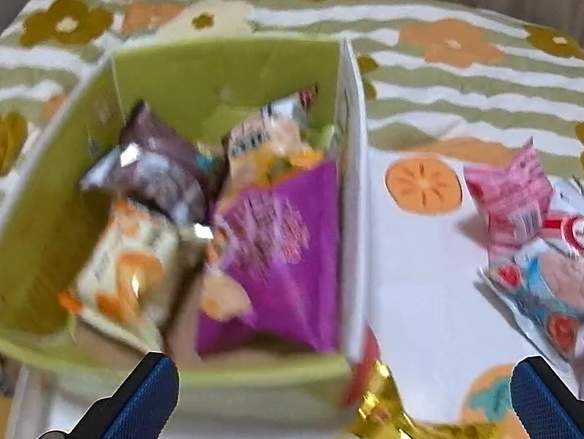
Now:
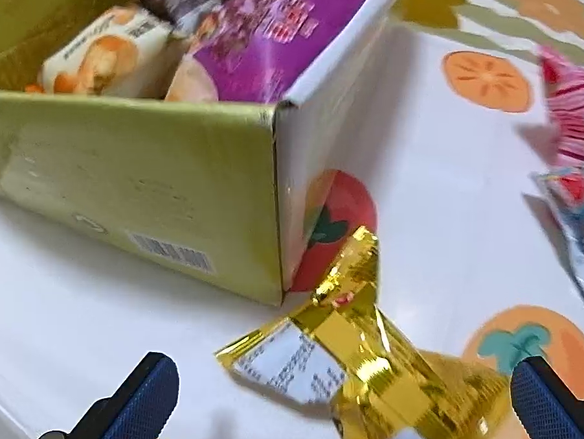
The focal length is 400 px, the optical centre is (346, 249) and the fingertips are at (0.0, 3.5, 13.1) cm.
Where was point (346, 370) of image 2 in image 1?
out of view
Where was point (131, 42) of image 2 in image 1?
[152, 256]
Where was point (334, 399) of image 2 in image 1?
out of view
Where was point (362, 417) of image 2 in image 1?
out of view
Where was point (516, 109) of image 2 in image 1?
[452, 207]
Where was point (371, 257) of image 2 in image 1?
[390, 381]
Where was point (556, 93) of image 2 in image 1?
[483, 202]
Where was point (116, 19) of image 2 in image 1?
[126, 232]
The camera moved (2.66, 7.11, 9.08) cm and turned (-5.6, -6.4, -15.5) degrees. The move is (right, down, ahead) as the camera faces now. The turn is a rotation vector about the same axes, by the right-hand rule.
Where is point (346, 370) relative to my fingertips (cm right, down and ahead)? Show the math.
In image 1: out of view, so can't triangulate
Depth ≈ 15.5 cm
Right of the camera ≈ 0.0 cm
Down from the camera ≈ 4.9 cm
From the fingertips = (right, down, depth) - fingertips = (0.0, 4.9, 15.5) - (0.0, 3.5, 13.1) = (0.0, 1.4, 2.4) cm
If I closed now, would that point be between the fingertips? no
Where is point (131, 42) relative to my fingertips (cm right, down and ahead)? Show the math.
In image 1: (152, 256)
Lens distortion: too large to triangulate
Depth ≈ 19.7 cm
Right of the camera ≈ -13.3 cm
Down from the camera ≈ -12.8 cm
From the fingertips = (right, down, depth) - fingertips = (-13.3, -12.8, 19.7) - (0.0, 3.5, 13.1) = (-13.3, -16.3, 6.6) cm
If I closed now, would that point be between the fingertips? no
